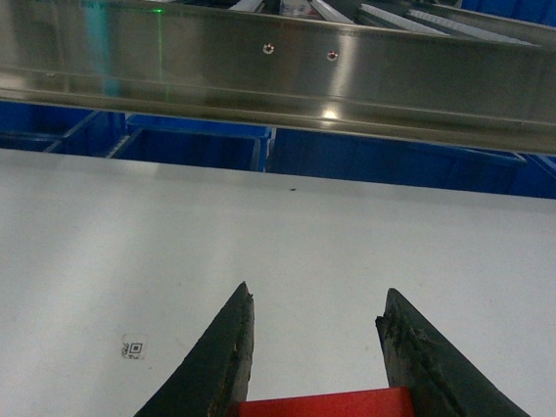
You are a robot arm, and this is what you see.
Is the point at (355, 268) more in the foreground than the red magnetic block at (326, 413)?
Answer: No
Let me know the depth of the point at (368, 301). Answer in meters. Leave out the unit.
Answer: 0.341
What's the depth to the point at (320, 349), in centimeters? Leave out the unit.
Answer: 29.9
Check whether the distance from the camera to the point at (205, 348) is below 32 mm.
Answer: No
